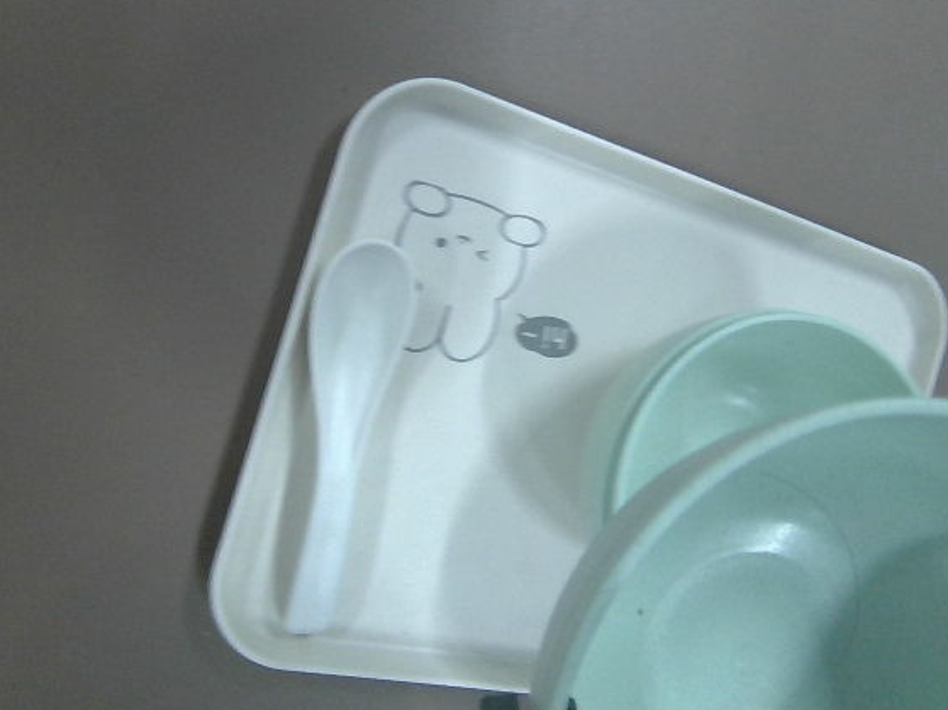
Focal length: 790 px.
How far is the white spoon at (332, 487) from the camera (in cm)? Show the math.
Actual size ~ 14.6 cm
Edge pixels: (308, 633), (373, 240)
Apparent size = sqrt((373 - 308)**2 + (633 - 240)**2) = 398 px
Depth = focal length * actual size / apparent size = 790 * 14.6 / 398 = 29.0 cm
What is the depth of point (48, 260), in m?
0.260
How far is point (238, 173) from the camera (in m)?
0.278
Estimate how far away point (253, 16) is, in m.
0.275
